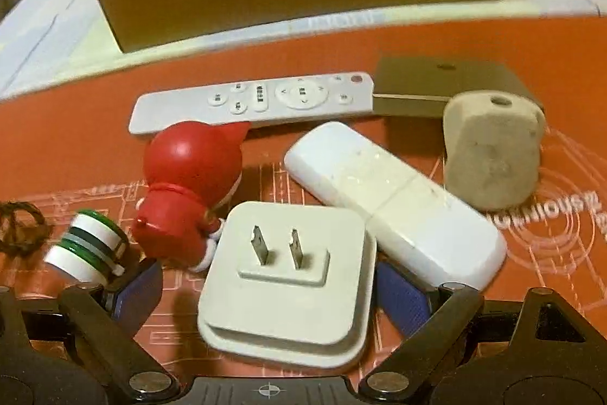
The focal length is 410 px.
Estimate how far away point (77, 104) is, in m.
0.292
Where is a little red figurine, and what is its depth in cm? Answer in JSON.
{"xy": [188, 195], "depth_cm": 16.8}
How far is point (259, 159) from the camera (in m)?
0.216
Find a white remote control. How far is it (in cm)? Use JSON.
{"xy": [253, 101], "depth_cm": 22.6}
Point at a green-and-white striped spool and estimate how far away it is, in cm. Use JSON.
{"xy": [87, 242], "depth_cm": 16.4}
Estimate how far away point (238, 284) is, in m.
0.137
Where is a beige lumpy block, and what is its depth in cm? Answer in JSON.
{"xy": [490, 156], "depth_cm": 15.0}
